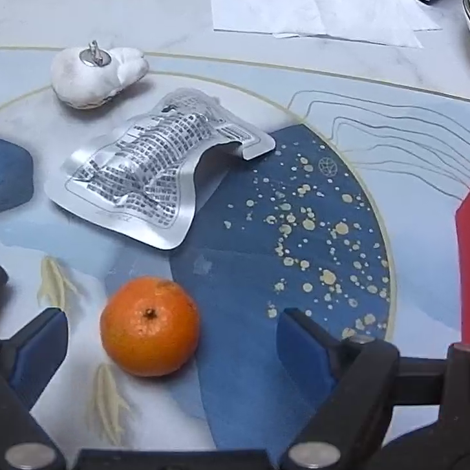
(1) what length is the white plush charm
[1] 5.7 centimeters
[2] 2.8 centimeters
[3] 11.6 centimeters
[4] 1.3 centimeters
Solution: 1
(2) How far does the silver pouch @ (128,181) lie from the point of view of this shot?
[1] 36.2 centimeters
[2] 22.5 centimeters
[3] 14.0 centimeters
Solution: 2
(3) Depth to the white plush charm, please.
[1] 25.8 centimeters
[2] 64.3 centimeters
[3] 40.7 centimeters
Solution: 1
